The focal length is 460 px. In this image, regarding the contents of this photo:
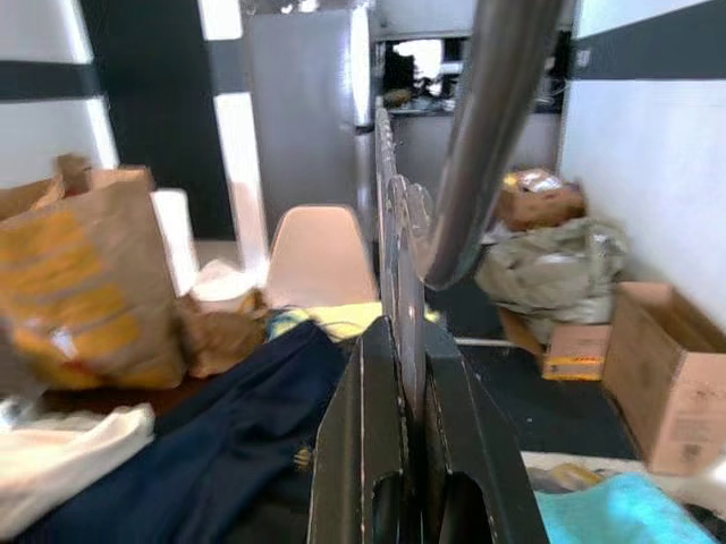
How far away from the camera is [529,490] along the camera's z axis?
0.209 feet

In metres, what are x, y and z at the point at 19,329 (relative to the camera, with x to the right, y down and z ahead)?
(-0.398, 0.078, 0.537)

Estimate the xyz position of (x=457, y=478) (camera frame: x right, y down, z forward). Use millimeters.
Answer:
(14, 30, 65)

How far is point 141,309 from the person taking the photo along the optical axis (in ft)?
2.046

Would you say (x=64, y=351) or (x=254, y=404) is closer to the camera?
(x=254, y=404)

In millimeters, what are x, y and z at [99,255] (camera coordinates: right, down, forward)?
(-334, -9, 585)

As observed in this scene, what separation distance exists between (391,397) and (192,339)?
2.049ft

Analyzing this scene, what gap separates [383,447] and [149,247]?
26.84 inches

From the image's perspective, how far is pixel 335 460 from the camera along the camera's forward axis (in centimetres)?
6.8

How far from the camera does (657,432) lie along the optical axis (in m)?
1.171

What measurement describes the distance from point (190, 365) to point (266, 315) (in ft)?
0.428

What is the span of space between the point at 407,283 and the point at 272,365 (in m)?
0.393

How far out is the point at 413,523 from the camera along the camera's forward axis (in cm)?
7.1

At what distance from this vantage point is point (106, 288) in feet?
1.926

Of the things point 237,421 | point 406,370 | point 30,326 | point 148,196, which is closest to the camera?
point 406,370

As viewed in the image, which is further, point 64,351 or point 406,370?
point 64,351

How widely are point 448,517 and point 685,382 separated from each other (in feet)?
4.247

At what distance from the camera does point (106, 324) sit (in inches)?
23.02

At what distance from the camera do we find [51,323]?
0.545m

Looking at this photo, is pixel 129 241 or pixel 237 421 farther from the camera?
pixel 129 241

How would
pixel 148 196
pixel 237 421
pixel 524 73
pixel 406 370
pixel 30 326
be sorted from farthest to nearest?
pixel 148 196 → pixel 30 326 → pixel 237 421 → pixel 406 370 → pixel 524 73

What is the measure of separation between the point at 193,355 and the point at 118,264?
162 mm

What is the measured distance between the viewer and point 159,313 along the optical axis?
2.061ft
